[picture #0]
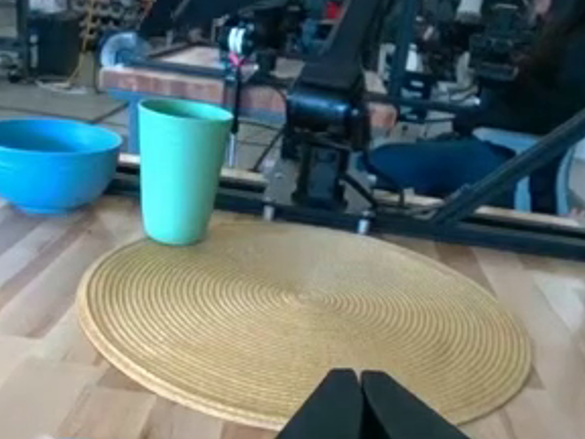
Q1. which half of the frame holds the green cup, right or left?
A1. left

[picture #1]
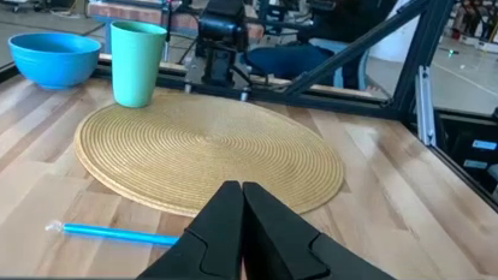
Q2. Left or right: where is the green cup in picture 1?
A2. left

